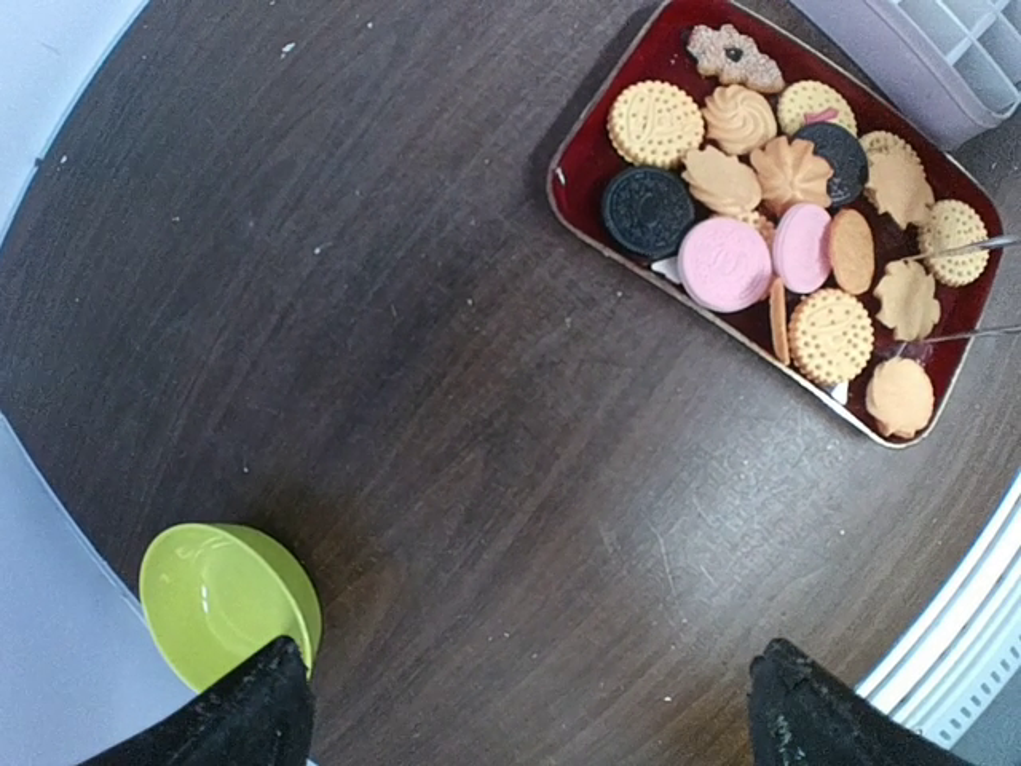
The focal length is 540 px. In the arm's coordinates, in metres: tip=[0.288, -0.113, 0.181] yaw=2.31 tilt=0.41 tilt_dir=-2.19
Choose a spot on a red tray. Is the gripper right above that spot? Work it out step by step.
Red tray: at (586, 160)
Going straight down, the gripper lands at: (563, 496)
Offset right in the picture ~ 0.012 m
Offset up in the picture ~ 0.166 m
Picture right, in the arm's axes = (cos(yaw), sin(yaw)) = (cos(2.31), sin(2.31)) = (-0.674, 0.739)
Picture up, in the arm's axes = (-sin(yaw), cos(yaw)) = (-0.739, -0.674)
Move = offset right * picture right + offset up * picture up = 0.012 * (-0.674, 0.739) + 0.166 * (-0.739, -0.674) = (-0.131, -0.103) m
Target = tip + move = (0.288, -0.113) + (-0.131, -0.103) = (0.157, -0.216) m
Length of the move = sqrt((-0.131)**2 + (-0.103)**2) = 0.167 m
Lined up (within 0.02 m)? 0.167 >= 0.02, so no
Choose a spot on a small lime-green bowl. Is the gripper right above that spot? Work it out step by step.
Small lime-green bowl: at (220, 589)
Going straight down, the gripper lands at: (563, 496)
Offset right in the picture ~ -0.198 m
Offset up in the picture ~ -0.064 m
Picture right, in the arm's axes = (cos(yaw), sin(yaw)) = (cos(2.31), sin(2.31)) = (-0.674, 0.739)
Picture up, in the arm's axes = (-sin(yaw), cos(yaw)) = (-0.739, -0.674)
Move = offset right * picture right + offset up * picture up = -0.198 * (-0.674, 0.739) + (-0.064) * (-0.739, -0.674) = (0.181, -0.103) m
Target = tip + move = (0.288, -0.113) + (0.181, -0.103) = (0.469, -0.216) m
Length of the move = sqrt(0.181**2 + (-0.103)**2) = 0.208 m
Lined up (within 0.02 m)? 0.208 >= 0.02, so no
